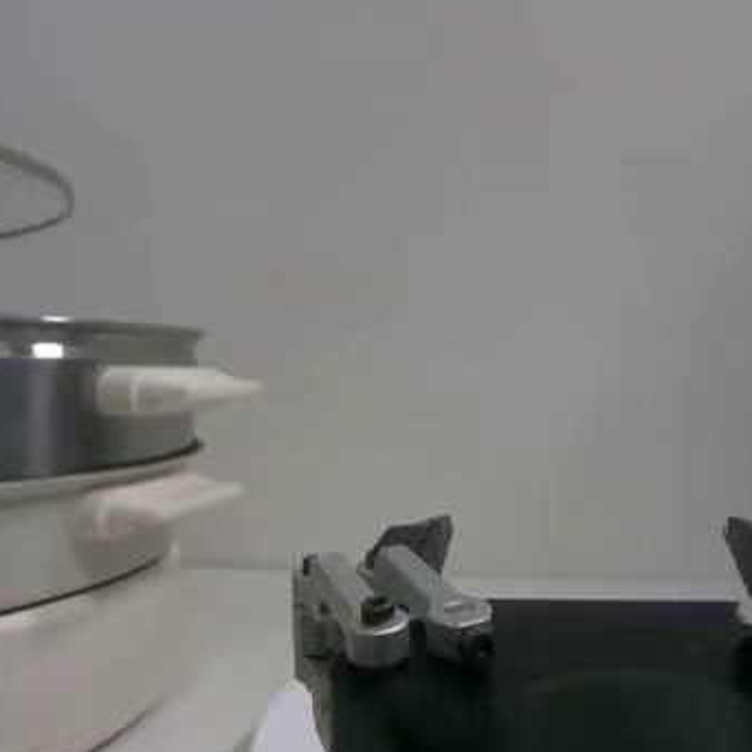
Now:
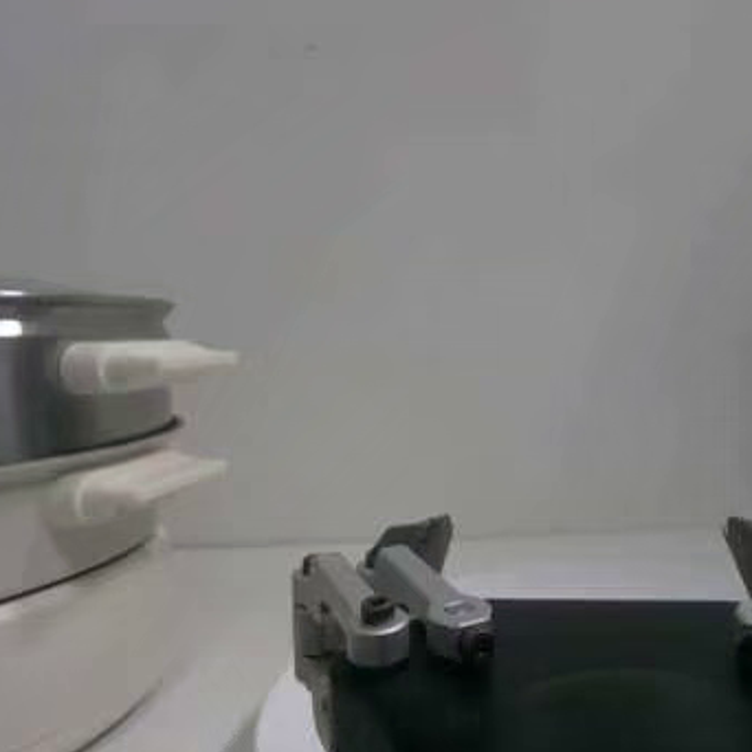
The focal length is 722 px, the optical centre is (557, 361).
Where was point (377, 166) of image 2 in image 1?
[404, 205]
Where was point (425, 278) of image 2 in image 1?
[443, 315]
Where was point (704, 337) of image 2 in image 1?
[712, 389]
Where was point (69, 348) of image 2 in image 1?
[105, 371]
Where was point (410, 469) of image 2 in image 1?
[415, 501]
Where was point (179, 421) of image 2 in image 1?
[200, 444]
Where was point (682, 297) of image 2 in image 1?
[692, 349]
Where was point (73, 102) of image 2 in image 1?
[122, 130]
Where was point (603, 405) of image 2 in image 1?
[609, 450]
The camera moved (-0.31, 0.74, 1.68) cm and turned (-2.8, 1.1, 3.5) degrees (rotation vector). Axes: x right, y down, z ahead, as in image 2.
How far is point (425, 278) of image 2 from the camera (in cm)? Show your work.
In image 1: (443, 315)
Lens distortion: small
Without the rotation = (443, 315) rotated by (2.8, -1.1, -3.5) degrees = (425, 287)
Disparity in y = 287 - 278 = 9 px, too small to triangulate
Depth: about 69.0 cm
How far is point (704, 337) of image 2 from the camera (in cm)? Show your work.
In image 1: (712, 389)
Lens distortion: small
Without the rotation = (712, 389) rotated by (2.8, -1.1, -3.5) degrees = (698, 345)
Disparity in y = 345 - 337 = 8 px, too small to triangulate
Depth: about 72.7 cm
